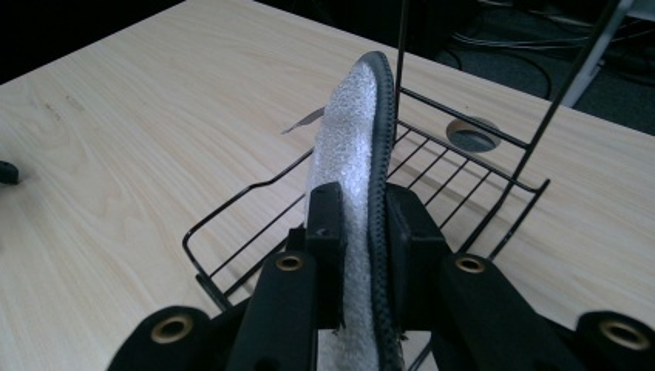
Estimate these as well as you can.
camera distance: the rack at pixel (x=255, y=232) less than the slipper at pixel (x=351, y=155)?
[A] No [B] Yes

A

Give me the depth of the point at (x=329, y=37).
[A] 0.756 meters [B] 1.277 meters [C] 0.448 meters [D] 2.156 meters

C

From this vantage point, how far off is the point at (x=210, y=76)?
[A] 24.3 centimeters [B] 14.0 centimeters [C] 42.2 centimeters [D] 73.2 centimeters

C

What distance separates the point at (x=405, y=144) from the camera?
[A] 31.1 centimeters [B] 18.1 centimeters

A

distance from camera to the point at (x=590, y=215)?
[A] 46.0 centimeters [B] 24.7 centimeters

B

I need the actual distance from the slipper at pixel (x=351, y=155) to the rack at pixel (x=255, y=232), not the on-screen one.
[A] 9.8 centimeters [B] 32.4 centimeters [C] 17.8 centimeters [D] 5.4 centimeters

C

